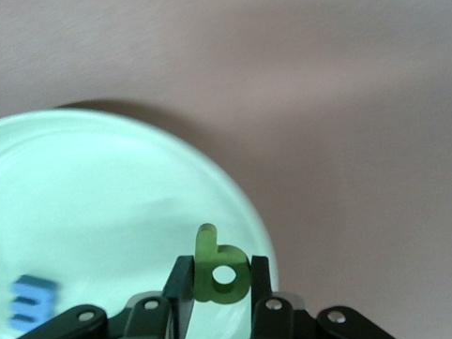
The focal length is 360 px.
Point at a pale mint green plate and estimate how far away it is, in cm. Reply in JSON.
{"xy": [87, 200], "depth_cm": 20.5}
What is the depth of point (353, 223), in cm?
21.7
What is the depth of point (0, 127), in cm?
16.8
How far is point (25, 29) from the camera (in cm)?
18.0
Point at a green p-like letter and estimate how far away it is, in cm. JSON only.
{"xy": [213, 256], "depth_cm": 14.6}
